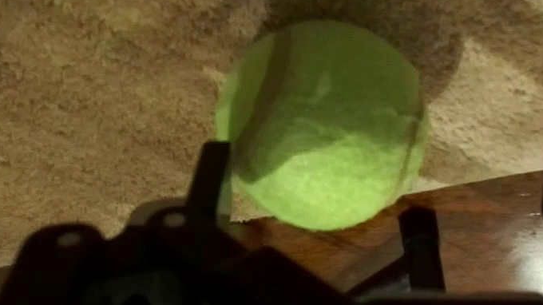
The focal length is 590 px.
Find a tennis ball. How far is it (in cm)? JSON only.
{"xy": [319, 112], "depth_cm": 15.0}
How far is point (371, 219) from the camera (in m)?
0.267
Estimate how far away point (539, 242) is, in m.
0.271
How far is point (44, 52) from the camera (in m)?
0.204
